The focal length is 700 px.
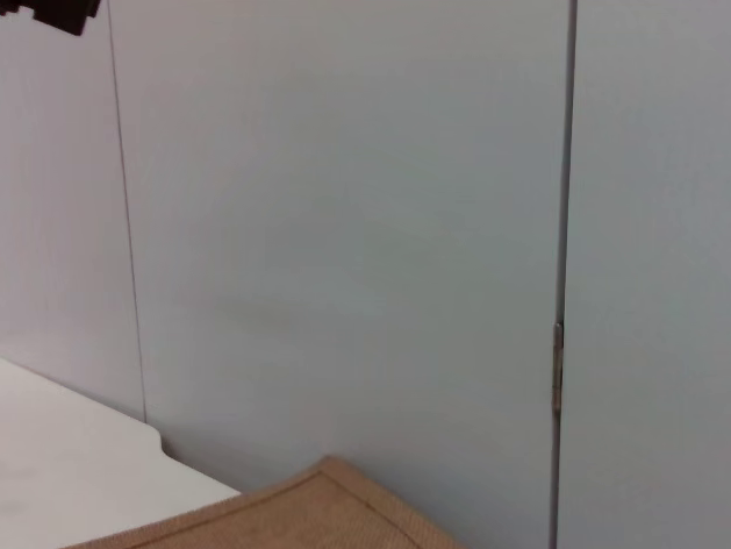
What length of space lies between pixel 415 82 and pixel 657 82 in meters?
0.123

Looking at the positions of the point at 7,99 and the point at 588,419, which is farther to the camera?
the point at 7,99

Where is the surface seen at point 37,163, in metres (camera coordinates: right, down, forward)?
(-0.313, -0.106, 0.681)

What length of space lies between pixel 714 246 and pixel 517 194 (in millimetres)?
89

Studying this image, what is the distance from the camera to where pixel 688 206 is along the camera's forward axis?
11.19 inches

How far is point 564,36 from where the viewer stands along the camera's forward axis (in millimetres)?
307

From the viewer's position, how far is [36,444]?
2.002 feet

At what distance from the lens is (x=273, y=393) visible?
49.2cm

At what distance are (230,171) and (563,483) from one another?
292mm

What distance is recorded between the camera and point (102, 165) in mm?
604

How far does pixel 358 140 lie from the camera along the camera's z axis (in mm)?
397

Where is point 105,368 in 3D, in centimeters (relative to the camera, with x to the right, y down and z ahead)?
(-24.2, 8.7, 66.1)

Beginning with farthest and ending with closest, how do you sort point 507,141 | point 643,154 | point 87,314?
point 87,314
point 507,141
point 643,154

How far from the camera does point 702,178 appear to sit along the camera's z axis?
27.9 centimetres

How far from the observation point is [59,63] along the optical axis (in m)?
0.624

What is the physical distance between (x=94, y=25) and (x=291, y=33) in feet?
0.778

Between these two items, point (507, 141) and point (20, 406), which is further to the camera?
point (20, 406)

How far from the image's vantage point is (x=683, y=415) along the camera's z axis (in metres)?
0.302

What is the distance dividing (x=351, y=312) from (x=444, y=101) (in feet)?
0.457

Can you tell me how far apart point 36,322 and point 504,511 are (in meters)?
0.563

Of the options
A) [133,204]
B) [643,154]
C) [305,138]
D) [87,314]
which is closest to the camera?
[643,154]

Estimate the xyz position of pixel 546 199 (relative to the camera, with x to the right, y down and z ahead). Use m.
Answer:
(0.083, -0.035, 0.324)
